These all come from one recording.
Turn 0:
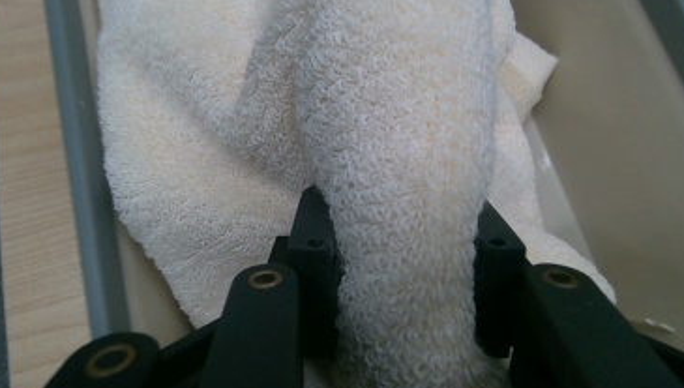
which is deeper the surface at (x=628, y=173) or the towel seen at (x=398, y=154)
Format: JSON {"result": "surface at (x=628, y=173)"}
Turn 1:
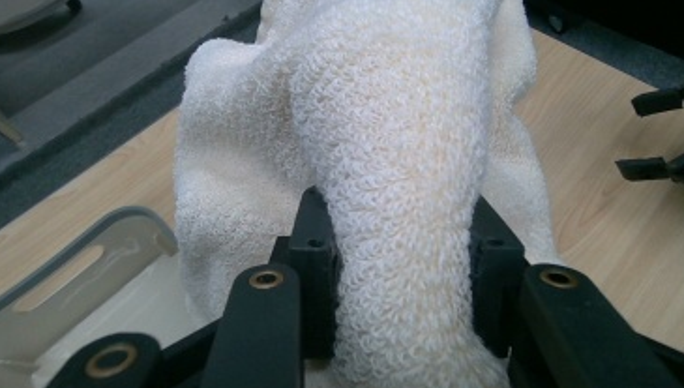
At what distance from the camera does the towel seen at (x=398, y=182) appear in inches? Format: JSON {"result_in": 3.4}
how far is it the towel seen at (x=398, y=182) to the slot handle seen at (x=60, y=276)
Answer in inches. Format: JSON {"result_in": 15.1}
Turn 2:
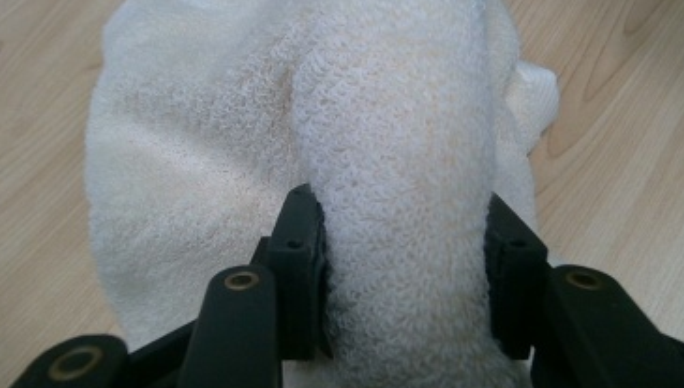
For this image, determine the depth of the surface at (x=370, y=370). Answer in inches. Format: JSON {"result_in": 3.2}
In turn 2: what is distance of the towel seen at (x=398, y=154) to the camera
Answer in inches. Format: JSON {"result_in": 3.4}
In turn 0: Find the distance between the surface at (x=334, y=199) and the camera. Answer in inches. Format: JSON {"result_in": 3.5}
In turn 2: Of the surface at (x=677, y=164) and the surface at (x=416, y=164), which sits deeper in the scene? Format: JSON {"result": "surface at (x=677, y=164)"}
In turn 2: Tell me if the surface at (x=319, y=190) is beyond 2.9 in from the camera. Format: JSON {"result": true}
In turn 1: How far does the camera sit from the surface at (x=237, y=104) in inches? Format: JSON {"result_in": 5.0}
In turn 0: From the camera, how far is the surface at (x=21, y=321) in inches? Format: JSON {"result_in": 7.2}
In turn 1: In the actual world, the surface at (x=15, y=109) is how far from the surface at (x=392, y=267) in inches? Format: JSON {"result_in": 69.6}
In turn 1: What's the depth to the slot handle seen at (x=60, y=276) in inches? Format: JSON {"result_in": 14.1}
